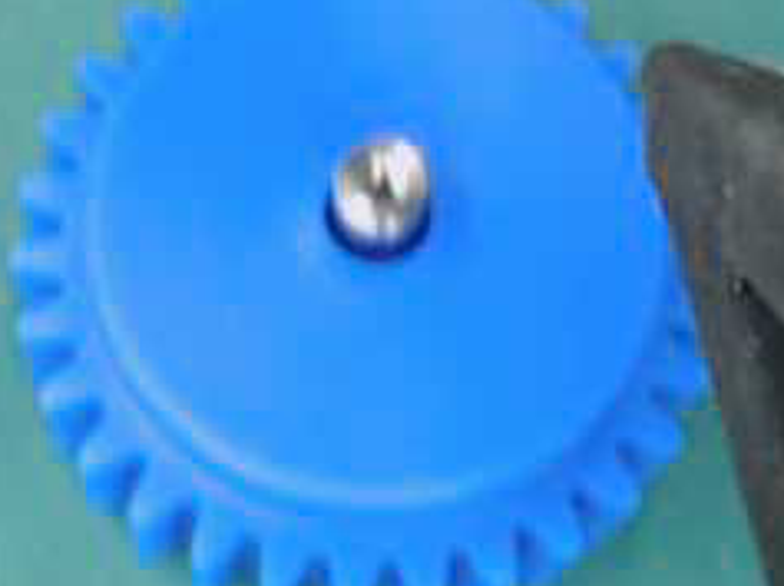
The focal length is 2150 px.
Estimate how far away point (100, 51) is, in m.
0.328
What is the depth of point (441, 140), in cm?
27.3
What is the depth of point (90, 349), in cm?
26.6
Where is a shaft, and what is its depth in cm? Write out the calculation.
Location: (378, 177)
Edges: (368, 255), (394, 136)
Size in the image = √((394 - 368)² + (255 - 136)²) = 122 px
Real size ≈ 1.5 cm
Depth = focal length · real size / size in the image = 2150 · 1.5 / 122 = 26.4 cm
